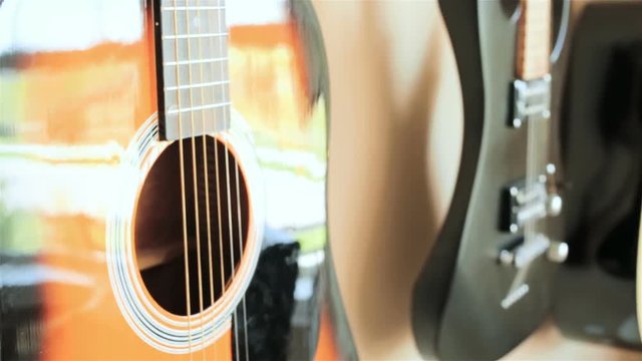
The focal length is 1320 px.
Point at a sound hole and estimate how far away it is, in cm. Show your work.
Pixel: (201, 239)
Opposite edges: (179, 313), (203, 138)
Size in the image = √((203 - 179)² + (313 - 138)²) = 177 px
Real size ≈ 10.1 cm
Distance = focal length × real size / size in the image = 1320 × 10.1 / 177 = 75.3 cm
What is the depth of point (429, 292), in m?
0.988
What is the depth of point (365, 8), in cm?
99.0
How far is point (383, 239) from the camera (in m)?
1.051
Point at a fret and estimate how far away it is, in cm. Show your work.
Pixel: (194, 36)
Opposite edges: (163, 38), (227, 34)
Size in the image = √((227 - 163)² + (38 - 34)²) = 64 px
Real size ≈ 3.6 cm
Distance = focal length × real size / size in the image = 1320 × 3.6 / 64 = 74.2 cm
